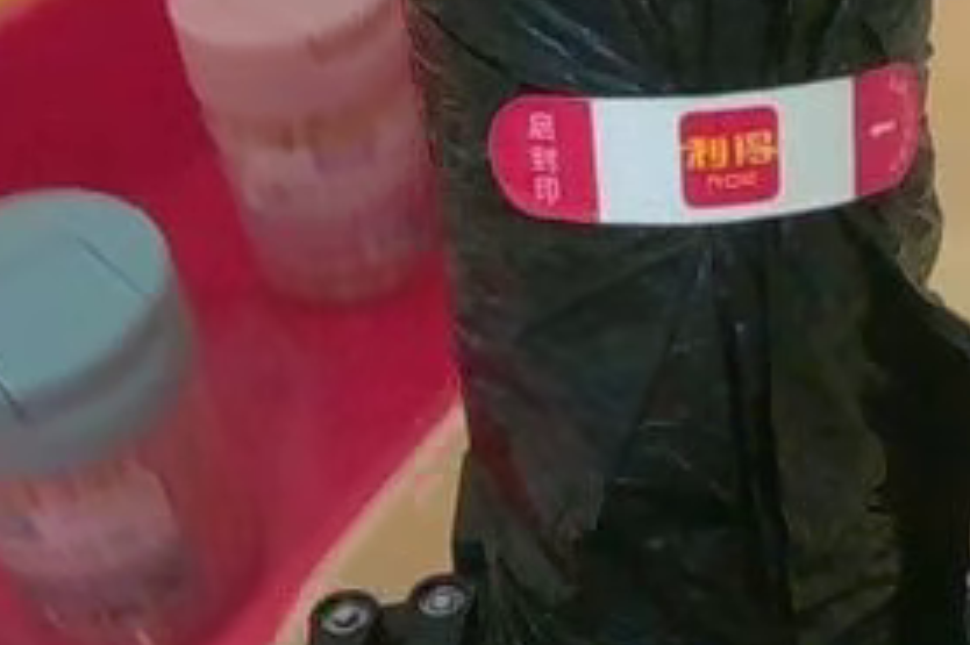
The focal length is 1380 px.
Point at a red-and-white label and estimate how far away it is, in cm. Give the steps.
Position in the image: (821, 144)
Endpoints: (497, 171), (921, 135)
Size in pixels = sqrt((921 - 497)^2 + (171 - 135)^2) = 426 px
Real size ≈ 3.3 cm
Depth = focal length * real size / size in pixels = 1380 * 3.3 / 426 = 10.7 cm
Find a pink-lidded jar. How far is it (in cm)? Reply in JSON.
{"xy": [284, 12], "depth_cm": 29.2}
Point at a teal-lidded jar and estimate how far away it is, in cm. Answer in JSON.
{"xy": [29, 336], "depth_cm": 21.9}
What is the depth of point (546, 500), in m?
0.119
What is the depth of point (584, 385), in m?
0.110
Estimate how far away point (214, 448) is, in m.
0.252
